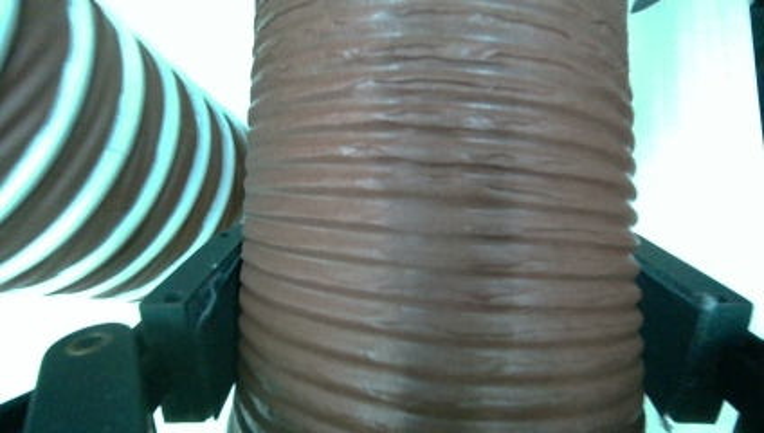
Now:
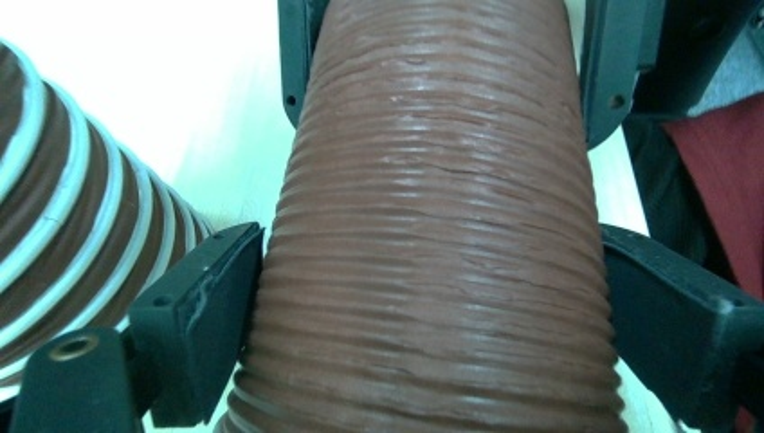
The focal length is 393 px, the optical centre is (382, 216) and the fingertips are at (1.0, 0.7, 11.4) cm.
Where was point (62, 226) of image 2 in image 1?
[127, 157]
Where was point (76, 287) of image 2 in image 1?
[149, 216]
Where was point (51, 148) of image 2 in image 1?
[106, 74]
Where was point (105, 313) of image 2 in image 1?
[177, 238]
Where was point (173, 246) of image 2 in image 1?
[234, 173]
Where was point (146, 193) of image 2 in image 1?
[203, 119]
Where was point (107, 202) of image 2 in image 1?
[166, 131]
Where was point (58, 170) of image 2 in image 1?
[116, 98]
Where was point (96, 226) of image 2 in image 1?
[159, 155]
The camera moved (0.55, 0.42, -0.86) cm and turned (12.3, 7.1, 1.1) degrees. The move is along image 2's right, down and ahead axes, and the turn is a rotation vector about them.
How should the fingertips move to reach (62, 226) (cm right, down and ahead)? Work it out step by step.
Match in image 1: (127, 157)
Lens distortion: small
With the camera's turn undone = (127, 157) rotated by (-12.3, -7.1, -1.1) degrees = (54, 246)
Parallax in y = 246 - 226 = 20 px
Pixels from centre = 246 - 216 = 30 px
Depth = (focal length * move down - pixels from centre * move ahead) / parallax = (393 * 0.42 - 30 * (-0.86)) / 20 = (165.06 - (-25.8)) / 20 = 190.86 / 20 = 9.5 cm
Right of the camera = (x - centre x) * depth / focal length = (62 - 382) * 9.5 / 393 = -7.7 cm
Down from the camera = (y - centre y) * depth / focal length = (226 - 216) * 9.5 / 393 = 0.2 cm
From the fingertips = (right, down, depth) - fingertips = (-7.7, 0.2, 9.5) - (1.0, 0.7, 11.4) = (-8.7, -0.5, -1.9) cm
Between the fingers? no
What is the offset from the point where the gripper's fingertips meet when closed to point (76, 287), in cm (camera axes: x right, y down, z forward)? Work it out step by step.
Match in image 1: (149, 216)
Lens distortion: small
With the camera's turn undone = (149, 216) rotated by (-12.3, -7.1, -1.1) degrees = (71, 311)
Parallax in y = 311 - 287 = 24 px
Pixels from centre = 311 - 216 = 95 px
Depth = (focal length * move down - pixels from centre * move ahead) / parallax = (393 * 0.42 - 95 * (-0.86)) / 24 = (165.06 - (-81.7)) / 24 = 246.76 / 24 = 10.3 cm
Right of the camera = (x - centre x) * depth / focal length = (76 - 382) * 10.3 / 393 = -8.0 cm
Down from the camera = (y - centre y) * depth / focal length = (287 - 216) * 10.3 / 393 = 1.9 cm
From the fingertips = (right, down, depth) - fingertips = (-8.0, 1.9, 10.3) - (1.0, 0.7, 11.4) = (-9.0, 1.2, -1.1) cm
Between the fingers? no
